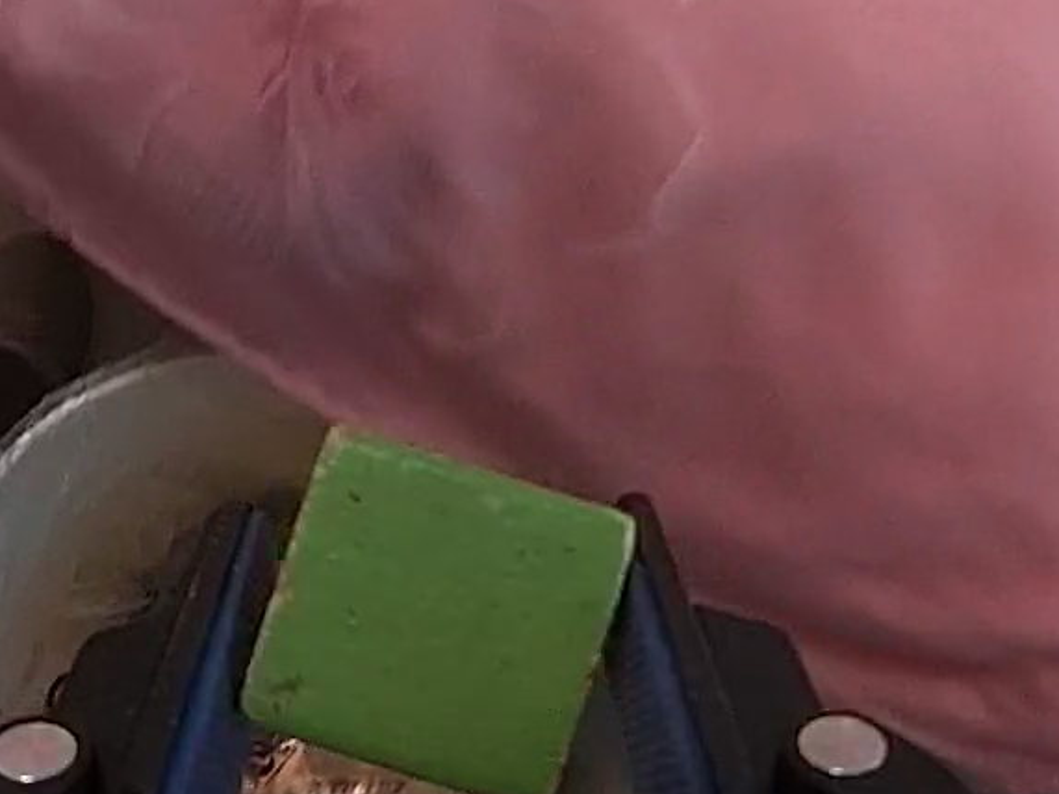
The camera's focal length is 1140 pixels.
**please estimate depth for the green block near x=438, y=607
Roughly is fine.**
Roughly 10 cm.

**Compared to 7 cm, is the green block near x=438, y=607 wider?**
No.

